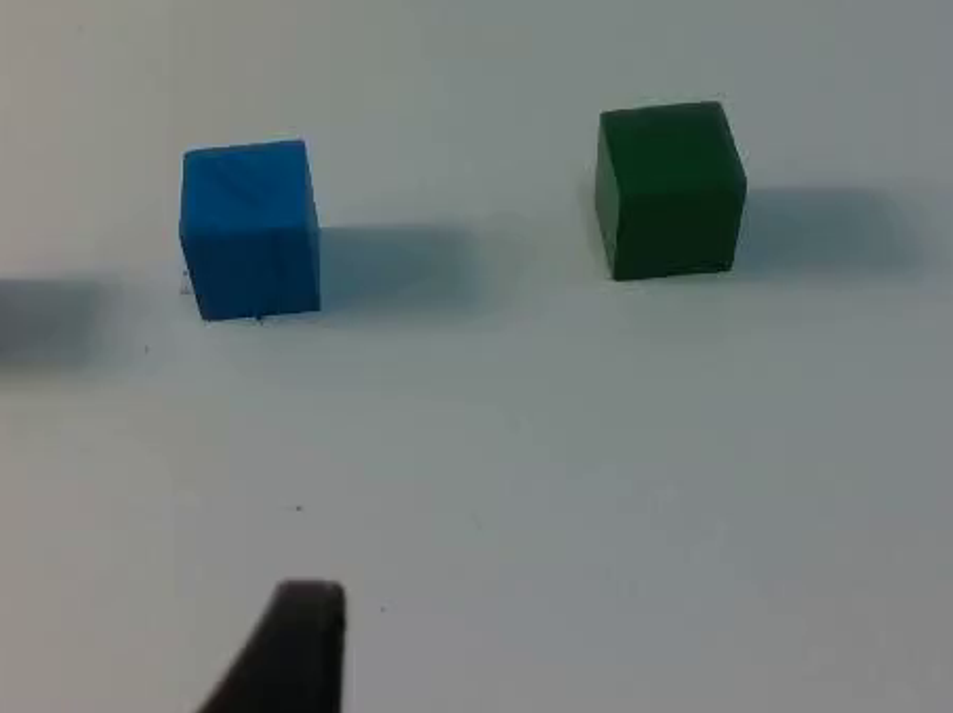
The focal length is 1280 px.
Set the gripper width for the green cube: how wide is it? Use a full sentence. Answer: Side to side, the width of the green cube is about 59 mm.
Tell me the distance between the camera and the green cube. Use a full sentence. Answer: From the viewpoint of this photo, the green cube is 483 mm away.
